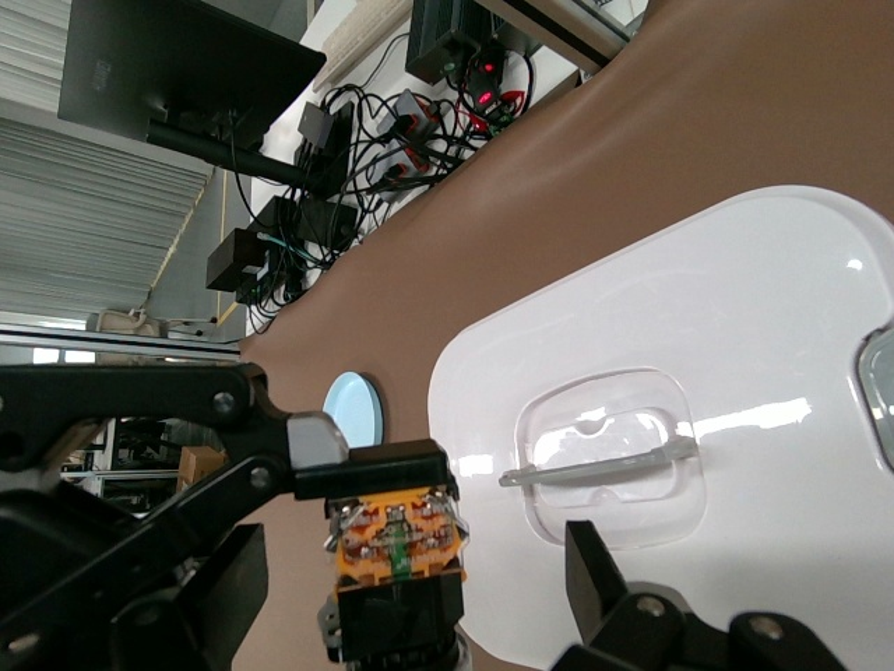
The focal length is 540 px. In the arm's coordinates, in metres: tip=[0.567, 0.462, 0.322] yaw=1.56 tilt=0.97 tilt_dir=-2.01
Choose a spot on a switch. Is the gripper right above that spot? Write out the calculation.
Switch: at (398, 552)
Spot straight below the gripper: (414, 534)
Error right in the image ≈ 0.028 m, after correcting for the viewing angle (in raw pixels, the point is left of the landing spot)
Error up in the image ≈ 0.000 m
Image right, in the arm's axes = (cos(yaw), sin(yaw)) = (cos(1.56), sin(1.56)) = (0.011, 1.000)
Image up, in the arm's axes = (-sin(yaw), cos(yaw)) = (-1.000, 0.011)
Move = error right * image right + error up * image up = 0.028 * (0.011, 1.000) + 0.000 * (-1.000, 0.011) = (0.000, 0.028) m
Goal = tip + move = (0.567, 0.462) + (0.000, 0.028) = (0.567, 0.490) m
Length of the move = sqrt(0.000^2 + 0.028^2) = 0.028 m
Lined up (within 0.02 m)? 0.028 >= 0.02, so no
